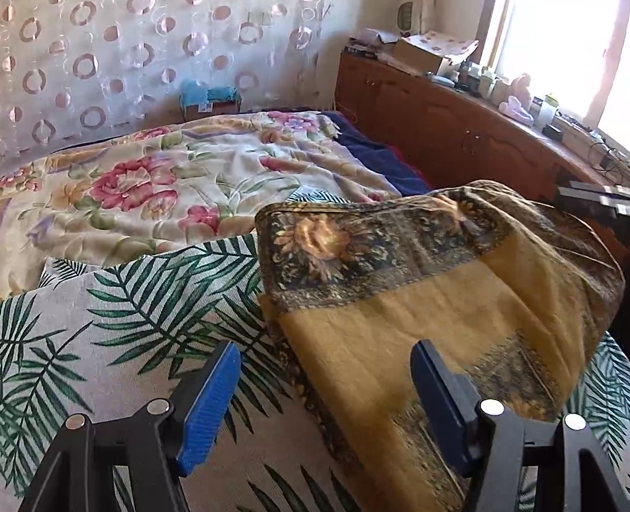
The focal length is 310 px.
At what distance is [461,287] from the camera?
158mm

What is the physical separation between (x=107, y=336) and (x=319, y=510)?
146 millimetres

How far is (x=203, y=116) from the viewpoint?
1424 millimetres

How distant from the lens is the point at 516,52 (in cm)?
117.5

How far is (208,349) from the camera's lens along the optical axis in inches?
6.09

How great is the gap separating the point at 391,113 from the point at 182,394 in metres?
1.767

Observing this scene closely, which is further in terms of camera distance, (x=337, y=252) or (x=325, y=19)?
(x=325, y=19)

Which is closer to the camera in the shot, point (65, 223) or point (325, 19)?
point (65, 223)

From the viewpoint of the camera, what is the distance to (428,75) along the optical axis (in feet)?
4.250

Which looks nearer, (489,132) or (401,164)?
(401,164)

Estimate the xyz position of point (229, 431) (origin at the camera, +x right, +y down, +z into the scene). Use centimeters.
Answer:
(-4.1, 8.1, 12.4)

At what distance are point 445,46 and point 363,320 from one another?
6.093 ft

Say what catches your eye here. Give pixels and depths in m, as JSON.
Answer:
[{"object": "folded mustard-yellow cloth", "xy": [432, 313], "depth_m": 0.145}, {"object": "wooden cabinet", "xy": [458, 129], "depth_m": 1.230}, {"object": "flowered blanket", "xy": [173, 174], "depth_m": 0.756}, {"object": "palm-leaf sheet", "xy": [97, 334], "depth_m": 0.146}]

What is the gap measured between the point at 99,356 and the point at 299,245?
0.430ft

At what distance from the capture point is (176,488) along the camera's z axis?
0.046 metres

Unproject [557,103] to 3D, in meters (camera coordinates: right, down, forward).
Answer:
(1.154, -0.759, 1.014)

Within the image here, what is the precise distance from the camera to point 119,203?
641 mm

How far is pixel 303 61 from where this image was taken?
1.645 m
